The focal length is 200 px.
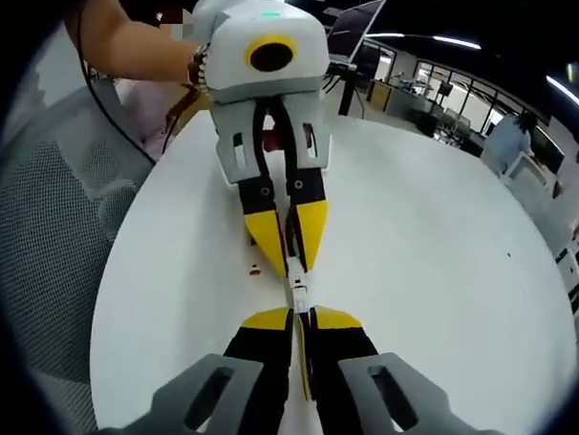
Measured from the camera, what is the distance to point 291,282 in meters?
0.136

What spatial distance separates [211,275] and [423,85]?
5.999 metres

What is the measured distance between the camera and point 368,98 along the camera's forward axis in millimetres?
4325

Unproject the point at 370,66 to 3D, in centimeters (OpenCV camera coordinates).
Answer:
(215.4, -416.3, 406.9)

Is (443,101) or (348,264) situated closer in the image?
(348,264)

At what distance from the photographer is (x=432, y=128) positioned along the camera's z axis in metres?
3.459

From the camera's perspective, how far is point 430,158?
1.345 ft

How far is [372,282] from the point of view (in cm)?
16.2

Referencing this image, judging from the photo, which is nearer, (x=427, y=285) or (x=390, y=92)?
(x=427, y=285)

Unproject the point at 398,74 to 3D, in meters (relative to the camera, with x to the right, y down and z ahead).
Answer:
(2.984, -4.025, 3.954)

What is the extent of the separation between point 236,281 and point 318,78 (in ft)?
0.528

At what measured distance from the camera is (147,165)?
0.244m

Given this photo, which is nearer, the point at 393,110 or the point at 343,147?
the point at 343,147

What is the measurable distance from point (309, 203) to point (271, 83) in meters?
0.083

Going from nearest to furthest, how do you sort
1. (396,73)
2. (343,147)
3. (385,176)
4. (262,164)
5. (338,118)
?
(262,164) < (385,176) < (343,147) < (338,118) < (396,73)

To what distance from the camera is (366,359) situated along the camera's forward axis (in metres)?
0.054

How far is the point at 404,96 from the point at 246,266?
5.310 m

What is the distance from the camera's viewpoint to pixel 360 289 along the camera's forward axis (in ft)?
0.515

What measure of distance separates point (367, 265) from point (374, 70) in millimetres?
6103

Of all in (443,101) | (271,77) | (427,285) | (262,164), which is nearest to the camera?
(271,77)

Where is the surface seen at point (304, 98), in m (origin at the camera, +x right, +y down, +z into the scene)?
(0.010, -0.085, 0.127)

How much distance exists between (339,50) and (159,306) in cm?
69.2

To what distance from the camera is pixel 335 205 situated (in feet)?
0.751
